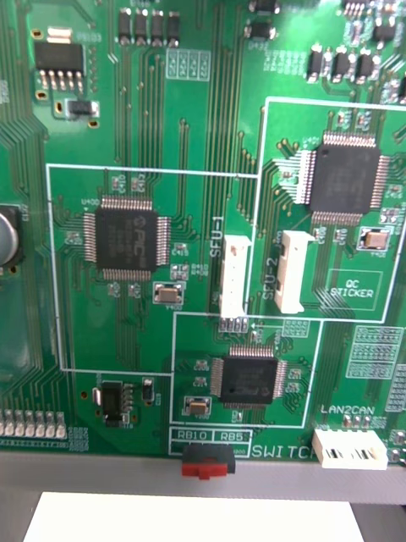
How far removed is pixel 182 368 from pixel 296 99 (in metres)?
0.049

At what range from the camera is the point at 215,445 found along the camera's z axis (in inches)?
2.62

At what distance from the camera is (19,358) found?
6.1 centimetres

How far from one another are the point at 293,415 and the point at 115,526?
232 millimetres

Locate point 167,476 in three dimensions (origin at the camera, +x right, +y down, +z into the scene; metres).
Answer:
(-0.006, 0.043, 0.069)

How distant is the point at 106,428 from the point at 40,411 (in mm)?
13

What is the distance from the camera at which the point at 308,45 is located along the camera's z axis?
48 millimetres

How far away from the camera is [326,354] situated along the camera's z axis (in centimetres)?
6.2

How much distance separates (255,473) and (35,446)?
0.046 meters

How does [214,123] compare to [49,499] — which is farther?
[49,499]

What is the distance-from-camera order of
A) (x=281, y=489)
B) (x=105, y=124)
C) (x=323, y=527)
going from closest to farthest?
(x=105, y=124) → (x=281, y=489) → (x=323, y=527)

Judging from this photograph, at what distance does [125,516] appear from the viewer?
225 millimetres

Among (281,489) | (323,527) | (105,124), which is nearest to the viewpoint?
(105,124)

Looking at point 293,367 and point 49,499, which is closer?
point 293,367

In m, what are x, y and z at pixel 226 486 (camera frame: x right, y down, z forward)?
(0.006, 0.046, 0.070)

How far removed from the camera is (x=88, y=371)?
0.204 ft

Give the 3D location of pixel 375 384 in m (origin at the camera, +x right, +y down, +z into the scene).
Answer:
(0.034, 0.022, 0.064)

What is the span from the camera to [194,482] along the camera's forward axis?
0.070 m

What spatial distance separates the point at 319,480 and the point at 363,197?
0.059 metres

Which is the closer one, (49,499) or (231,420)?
(231,420)

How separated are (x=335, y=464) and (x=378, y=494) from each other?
20 mm

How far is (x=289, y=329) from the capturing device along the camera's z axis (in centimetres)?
6.0

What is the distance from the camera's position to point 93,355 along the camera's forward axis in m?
0.061
